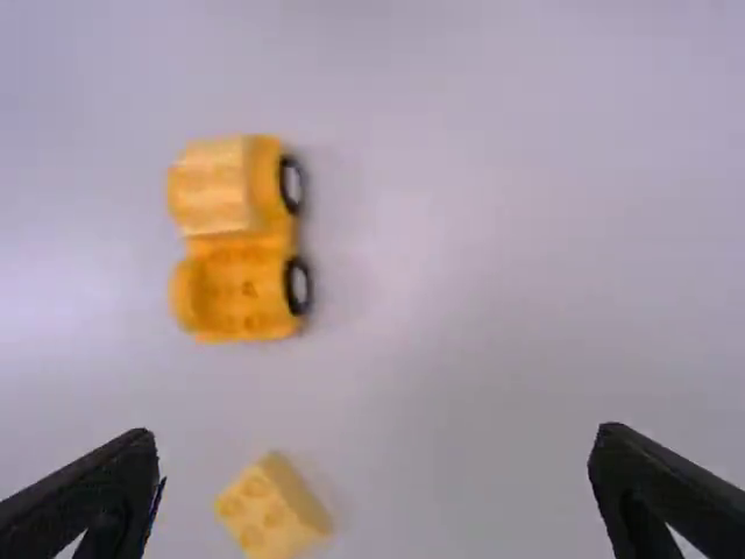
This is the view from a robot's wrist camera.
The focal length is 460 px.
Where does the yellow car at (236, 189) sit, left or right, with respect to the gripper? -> left
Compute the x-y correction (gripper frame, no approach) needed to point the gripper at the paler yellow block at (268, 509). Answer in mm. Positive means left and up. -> 49, -108
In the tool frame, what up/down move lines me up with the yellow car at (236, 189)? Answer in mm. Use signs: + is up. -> 25
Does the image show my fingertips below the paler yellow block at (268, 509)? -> no
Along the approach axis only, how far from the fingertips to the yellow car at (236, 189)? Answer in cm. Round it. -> 12
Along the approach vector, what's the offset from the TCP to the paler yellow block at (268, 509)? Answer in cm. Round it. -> 7
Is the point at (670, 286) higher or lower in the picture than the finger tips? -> higher
